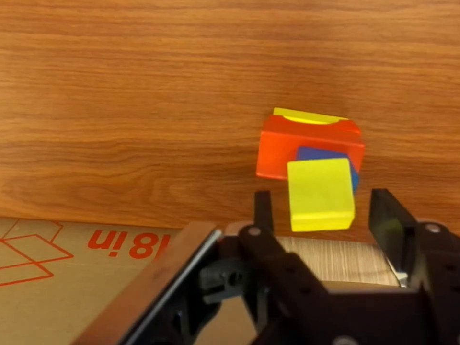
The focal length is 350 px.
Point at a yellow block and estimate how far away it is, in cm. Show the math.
Pixel: (322, 207)
Edge pixels: (289, 197), (352, 192)
Size in the image = √((352 − 289)² + (197 − 192)²) = 63 px
True size ≈ 3.0 cm
Depth = focal length × true size ÷ size in the image = 350 × 3.0 ÷ 63 = 16.7 cm
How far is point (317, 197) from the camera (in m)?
0.170
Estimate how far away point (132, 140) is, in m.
0.310
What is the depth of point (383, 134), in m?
0.296
